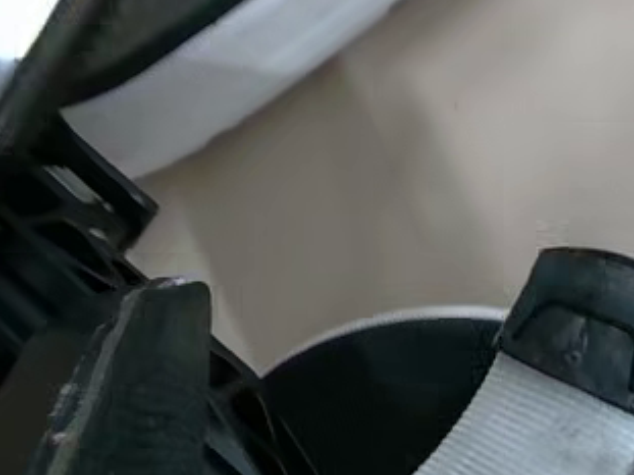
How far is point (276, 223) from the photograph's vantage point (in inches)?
6.15

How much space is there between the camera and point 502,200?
0.137 metres

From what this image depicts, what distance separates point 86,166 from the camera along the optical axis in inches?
5.66

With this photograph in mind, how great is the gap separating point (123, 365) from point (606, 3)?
4.32 inches

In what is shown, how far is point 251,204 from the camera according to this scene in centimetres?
16.0

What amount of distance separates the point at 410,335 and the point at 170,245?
0.058m

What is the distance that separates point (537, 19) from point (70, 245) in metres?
0.090

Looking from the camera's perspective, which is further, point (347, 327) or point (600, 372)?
point (347, 327)

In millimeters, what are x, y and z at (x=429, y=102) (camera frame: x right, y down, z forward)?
(21, -25, 149)

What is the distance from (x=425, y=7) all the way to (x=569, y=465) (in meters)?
0.095

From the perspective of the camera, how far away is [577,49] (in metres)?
0.139

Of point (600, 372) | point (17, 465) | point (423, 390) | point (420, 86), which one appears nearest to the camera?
point (17, 465)

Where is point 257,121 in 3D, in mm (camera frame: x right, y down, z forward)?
(-12, -24, 167)

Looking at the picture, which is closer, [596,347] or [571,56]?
[596,347]

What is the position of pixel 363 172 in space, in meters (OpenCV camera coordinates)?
(0.009, -0.012, 0.151)

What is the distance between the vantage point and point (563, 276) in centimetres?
10.6

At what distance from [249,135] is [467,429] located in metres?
0.086

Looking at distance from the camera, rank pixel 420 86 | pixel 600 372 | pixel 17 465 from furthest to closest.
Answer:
pixel 420 86 > pixel 600 372 > pixel 17 465

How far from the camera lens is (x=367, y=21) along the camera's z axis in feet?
0.526

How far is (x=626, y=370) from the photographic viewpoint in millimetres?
97

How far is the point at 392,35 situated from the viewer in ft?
0.518

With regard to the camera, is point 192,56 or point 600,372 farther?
point 192,56

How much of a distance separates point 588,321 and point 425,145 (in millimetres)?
55
